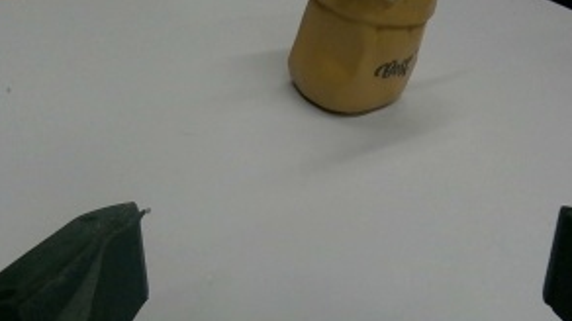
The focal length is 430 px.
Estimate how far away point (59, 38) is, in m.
0.29
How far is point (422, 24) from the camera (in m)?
0.25
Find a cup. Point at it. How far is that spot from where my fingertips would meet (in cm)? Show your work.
Where the fingertips would meet: pixel (338, 228), depth ≈ 11.4 cm
Cup: pixel (363, 47), depth ≈ 24.2 cm
Forward = object depth - fingertip depth = 24.2 - 11.4 = 12.8 cm
Right of the fingertips ≈ 2.5 cm
Down from the fingertips ≈ -9.5 cm
Straight-line distance = √(forward² + right² + down²) = √(12.8² + 2.5² + (-9.5)²) = 16.1 cm
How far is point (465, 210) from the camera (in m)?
0.23
